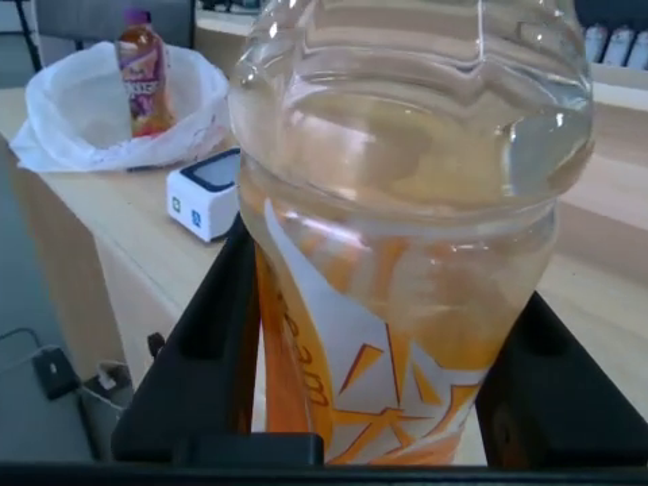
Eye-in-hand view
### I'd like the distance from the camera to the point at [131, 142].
about 0.64 meters

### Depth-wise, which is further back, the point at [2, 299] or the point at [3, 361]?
the point at [2, 299]

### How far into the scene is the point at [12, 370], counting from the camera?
about 1.55 meters

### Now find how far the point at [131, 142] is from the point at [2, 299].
about 1.65 meters

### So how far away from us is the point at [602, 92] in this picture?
about 0.43 meters

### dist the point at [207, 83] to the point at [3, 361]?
about 1.45 meters

